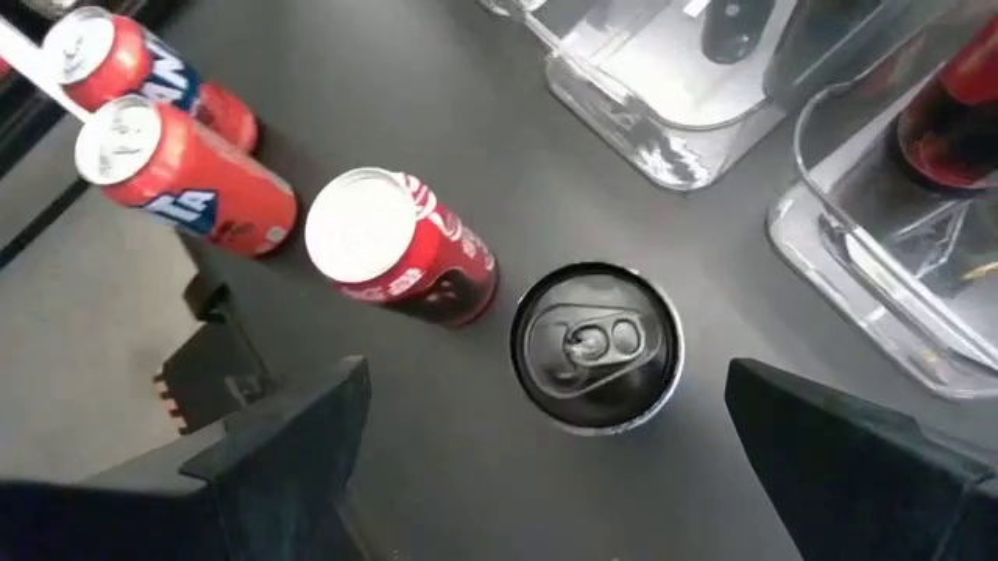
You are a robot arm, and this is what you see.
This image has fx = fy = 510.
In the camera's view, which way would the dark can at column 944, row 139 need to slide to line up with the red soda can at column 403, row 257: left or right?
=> Left
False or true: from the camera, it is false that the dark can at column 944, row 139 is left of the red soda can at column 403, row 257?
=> True
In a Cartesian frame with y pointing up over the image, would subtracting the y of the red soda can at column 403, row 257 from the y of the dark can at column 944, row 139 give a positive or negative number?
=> Positive
